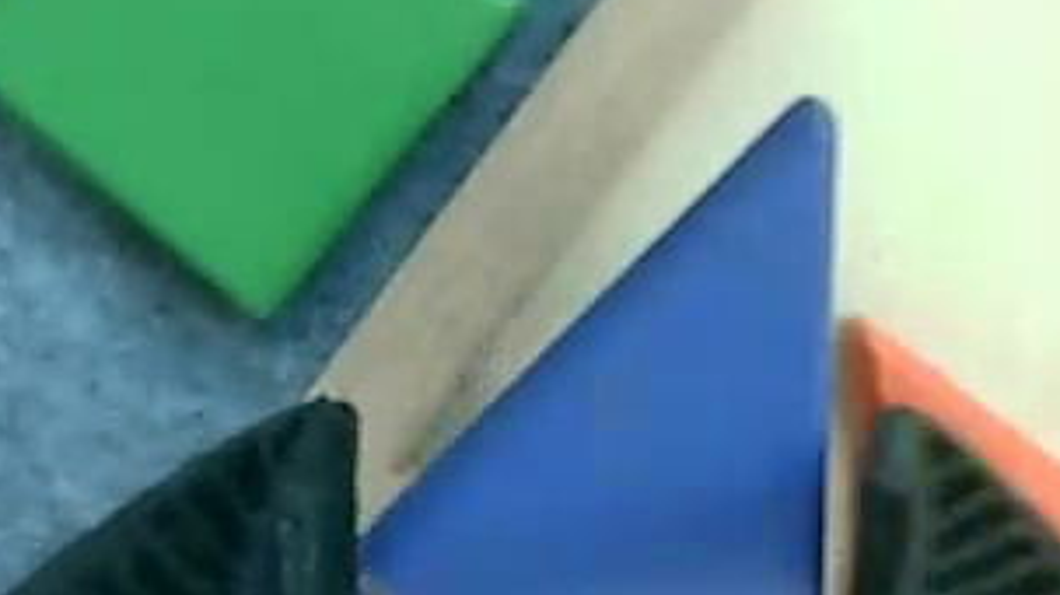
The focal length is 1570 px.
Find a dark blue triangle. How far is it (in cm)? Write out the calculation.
Pixel: (610, 551)
Endpoints: (398, 506), (821, 520)
Size in the image = √((821 - 398)² + (520 - 506)²) = 423 px
Real size ≈ 3.2 cm
Depth = focal length · real size / size in the image = 1570 · 3.2 / 423 = 11.9 cm
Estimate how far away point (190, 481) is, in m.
0.109
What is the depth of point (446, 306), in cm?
12.9
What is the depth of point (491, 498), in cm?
11.9
